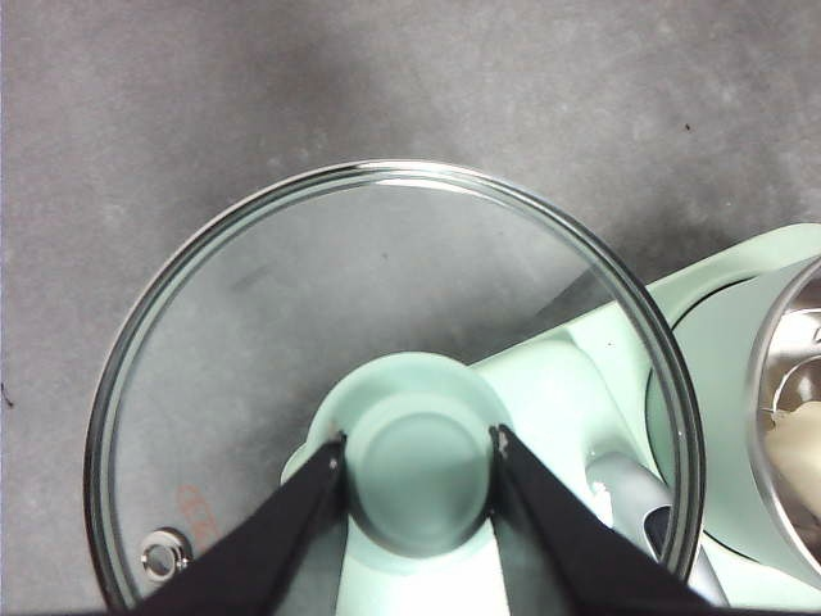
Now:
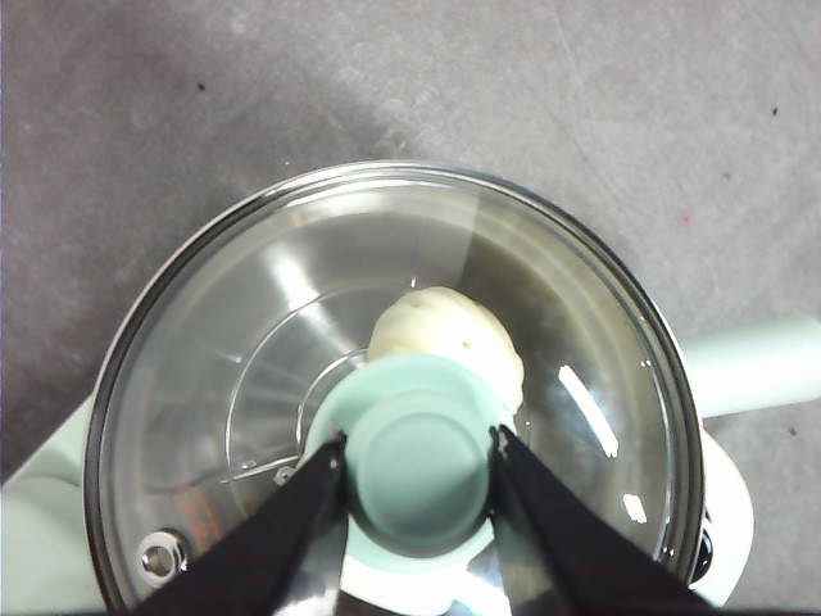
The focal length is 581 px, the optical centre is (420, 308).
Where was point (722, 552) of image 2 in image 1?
out of view
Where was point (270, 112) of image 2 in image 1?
[728, 162]
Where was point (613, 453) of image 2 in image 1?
out of view
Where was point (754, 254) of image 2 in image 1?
out of view
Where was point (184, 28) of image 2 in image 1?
[690, 81]
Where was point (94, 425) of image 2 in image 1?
[765, 322]
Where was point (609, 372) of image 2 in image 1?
out of view
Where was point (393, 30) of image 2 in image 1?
out of view
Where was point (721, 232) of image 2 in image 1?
out of view
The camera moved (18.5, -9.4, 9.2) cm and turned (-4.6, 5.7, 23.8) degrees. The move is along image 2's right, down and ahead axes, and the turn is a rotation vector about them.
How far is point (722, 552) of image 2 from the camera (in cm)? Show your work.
In image 1: out of view, so can't triangulate
Depth by eye ≈ 25.5 cm
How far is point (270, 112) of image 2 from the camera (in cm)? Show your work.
In image 1: (728, 162)
Lens distortion: small
With the camera's turn undone = (728, 162) rotated by (4.6, -5.7, -23.8) degrees = (575, 19)
Disparity in x = 575 - 270 = 305 px
Pixels from centre = 575 - 420 = 155 px
Depth = (focal length × move right - pixels from centre × move ahead) / disparity = (581 × 18.5 - 155 × 9.2) / 305 = (10748.5 - 1426) / 305 = 9322.5 / 305 = 30.6 cm
